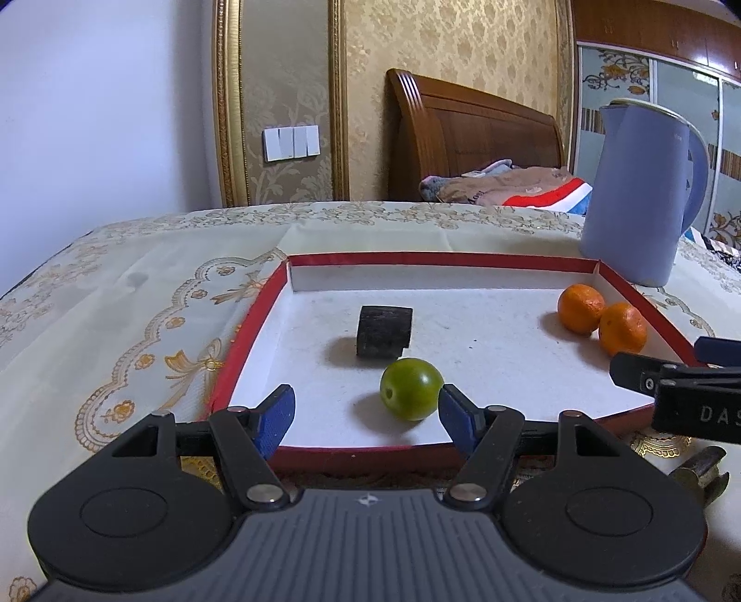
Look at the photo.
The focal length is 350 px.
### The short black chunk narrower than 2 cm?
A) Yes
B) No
B)

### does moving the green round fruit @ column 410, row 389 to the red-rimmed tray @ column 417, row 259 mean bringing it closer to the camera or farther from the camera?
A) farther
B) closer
A)

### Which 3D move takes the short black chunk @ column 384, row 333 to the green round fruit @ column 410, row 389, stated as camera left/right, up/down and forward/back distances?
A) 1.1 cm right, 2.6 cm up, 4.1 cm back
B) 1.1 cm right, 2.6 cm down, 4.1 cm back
B)

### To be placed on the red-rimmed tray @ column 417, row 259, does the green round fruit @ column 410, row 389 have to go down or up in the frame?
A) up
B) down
A)

